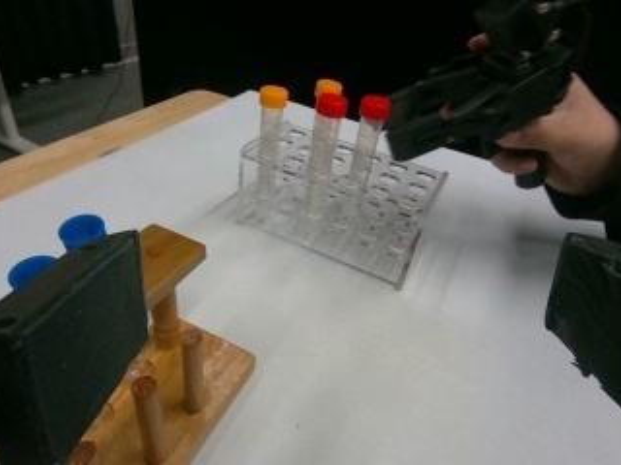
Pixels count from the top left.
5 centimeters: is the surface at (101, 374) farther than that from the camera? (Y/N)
Y

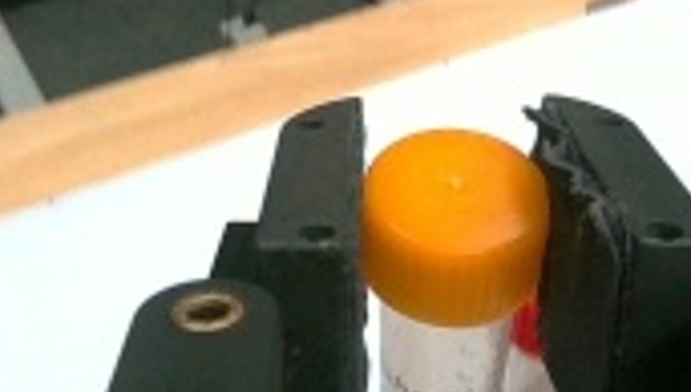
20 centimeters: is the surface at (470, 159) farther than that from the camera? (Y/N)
N

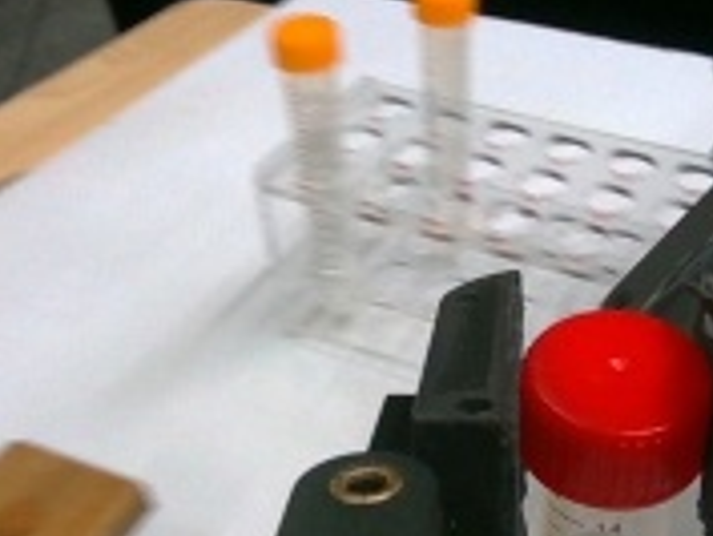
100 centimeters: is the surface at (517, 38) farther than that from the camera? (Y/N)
N

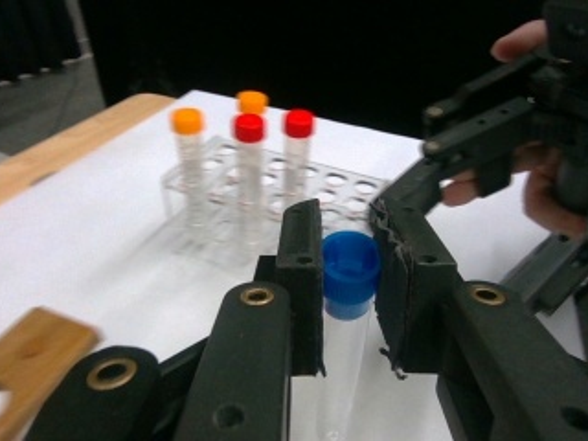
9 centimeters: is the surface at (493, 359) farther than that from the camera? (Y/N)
N

